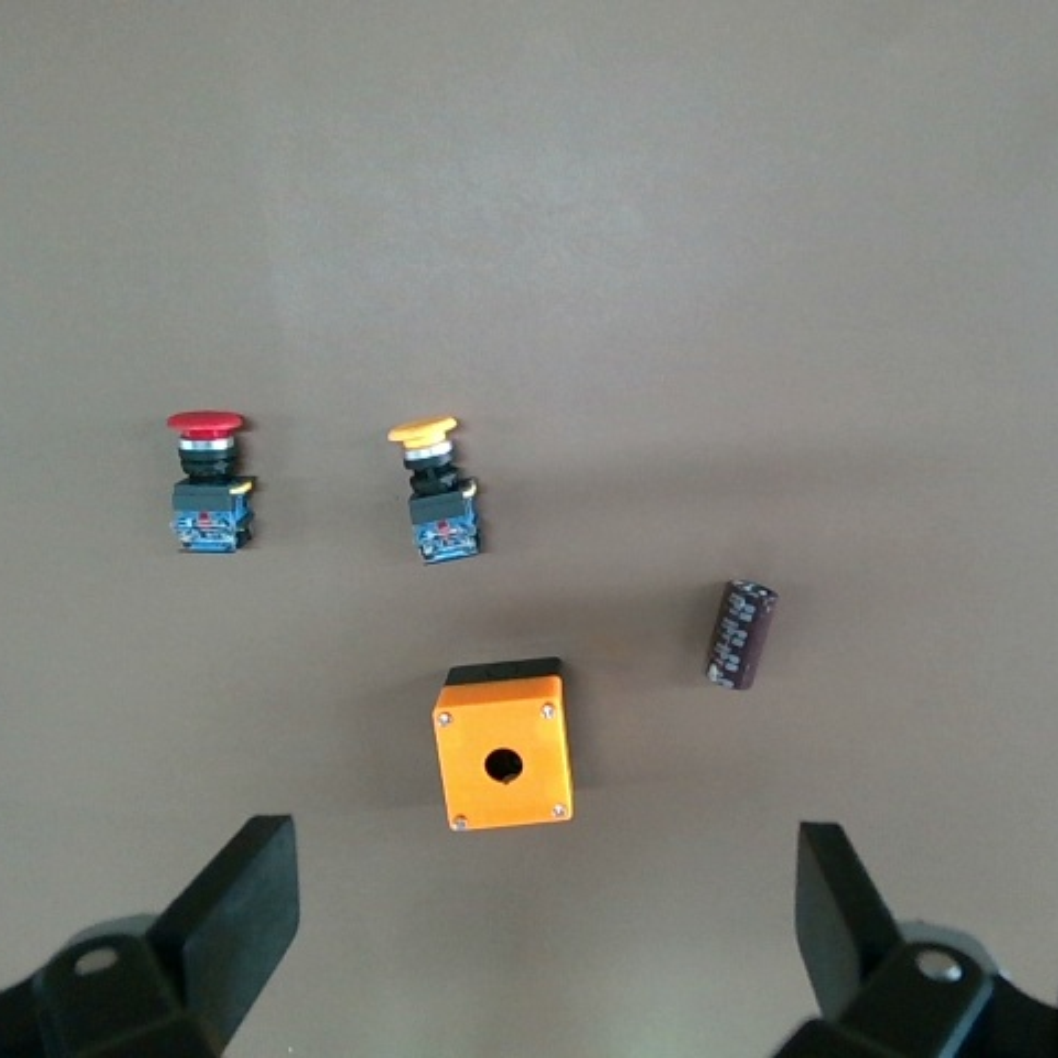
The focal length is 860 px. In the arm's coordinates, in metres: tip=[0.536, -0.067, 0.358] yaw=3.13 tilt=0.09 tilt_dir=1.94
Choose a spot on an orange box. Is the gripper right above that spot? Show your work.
Orange box: pixel (501, 717)
Going straight down, the gripper lands at: (568, 514)
Offset right in the picture ≈ -0.040 m
Offset up in the picture ≈ -0.105 m
Picture right, in the arm's axes = (cos(yaw), sin(yaw)) = (cos(3.13), sin(3.13)) = (-1.000, 0.012)
Picture up, in the arm's axes = (-sin(yaw), cos(yaw)) = (-0.012, -1.000)
Move = offset right · picture right + offset up · picture up = -0.040 · (-1.000, 0.012) + (-0.105) · (-0.012, -1.000) = (0.041, 0.105) m
Goal = tip + move = (0.536, -0.067) + (0.041, 0.105) = (0.577, 0.038) m
Length of the move = √(0.041² + 0.105²) = 0.113 m
Lined up (within 0.02 m)? 0.113 ≥ 0.02, so no
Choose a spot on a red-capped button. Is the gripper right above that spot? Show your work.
Red-capped button: pixel (197, 424)
Going straight down, the gripper lands at: (568, 514)
Offset right in the picture ≈ -0.204 m
Offset up in the picture ≈ 0.061 m
Picture right, in the arm's axes = (cos(yaw), sin(yaw)) = (cos(3.13), sin(3.13)) = (-1.000, 0.012)
Picture up, in the arm's axes = (-sin(yaw), cos(yaw)) = (-0.012, -1.000)
Move = offset right · picture right + offset up · picture up = -0.204 · (-1.000, 0.012) + 0.061 · (-0.012, -1.000) = (0.203, -0.063) m
Goal = tip + move = (0.536, -0.067) + (0.203, -0.063) = (0.739, -0.130) m
Length of the move = √(0.203² + (-0.063)²) = 0.213 m
Lined up (within 0.02 m)? 0.213 ≥ 0.02, so no
